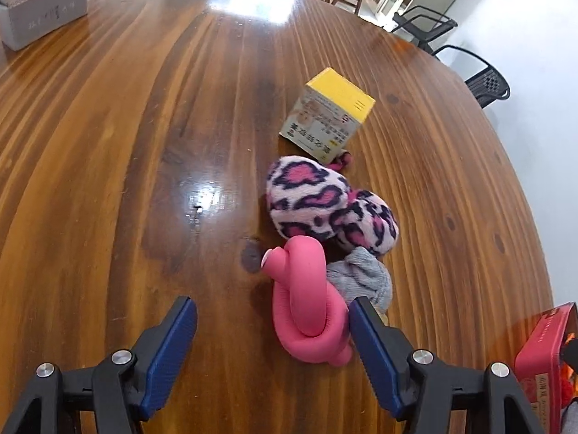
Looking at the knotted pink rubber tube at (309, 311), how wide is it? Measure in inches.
That'd be about 1.3 inches.
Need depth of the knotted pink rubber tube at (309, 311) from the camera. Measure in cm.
About 11.3 centimetres from the camera.
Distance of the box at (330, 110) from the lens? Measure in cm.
Maybe 17.3 centimetres.
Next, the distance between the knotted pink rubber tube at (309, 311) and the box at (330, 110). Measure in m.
Somewhere around 0.129 metres.
